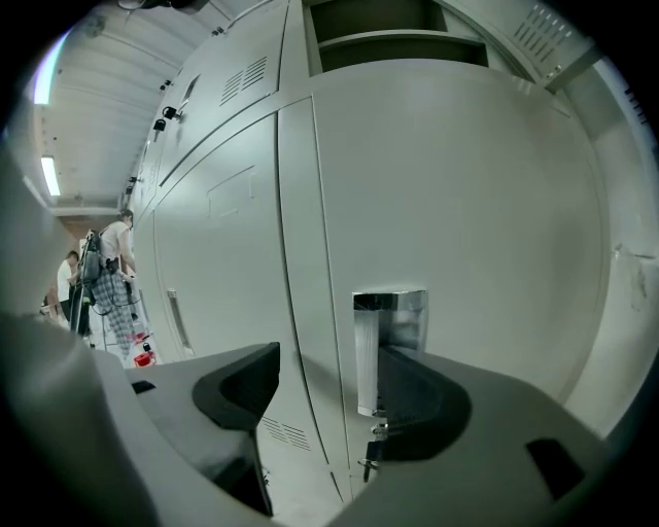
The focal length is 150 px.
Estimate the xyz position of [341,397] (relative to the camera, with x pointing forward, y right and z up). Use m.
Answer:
(0.105, 0.010, -0.106)

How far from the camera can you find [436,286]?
75 mm

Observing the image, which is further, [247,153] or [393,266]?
[247,153]

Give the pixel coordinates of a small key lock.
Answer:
(372,453)

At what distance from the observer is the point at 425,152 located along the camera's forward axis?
6.8cm

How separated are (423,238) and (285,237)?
8.4 cm

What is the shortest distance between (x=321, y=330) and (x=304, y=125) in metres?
0.145

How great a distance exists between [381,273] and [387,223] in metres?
0.028

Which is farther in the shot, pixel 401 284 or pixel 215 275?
pixel 215 275

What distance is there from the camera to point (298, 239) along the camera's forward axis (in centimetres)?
9.8

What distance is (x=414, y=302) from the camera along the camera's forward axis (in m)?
0.085

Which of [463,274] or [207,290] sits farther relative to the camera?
[207,290]

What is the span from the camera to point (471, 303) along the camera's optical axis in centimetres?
6.9

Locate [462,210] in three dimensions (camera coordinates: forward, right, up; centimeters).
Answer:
(6.6, 7.1, 3.1)

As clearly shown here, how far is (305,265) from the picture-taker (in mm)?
99

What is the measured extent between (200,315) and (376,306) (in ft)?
0.643

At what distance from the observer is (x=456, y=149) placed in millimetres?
62

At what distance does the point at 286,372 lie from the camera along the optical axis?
4.66 inches
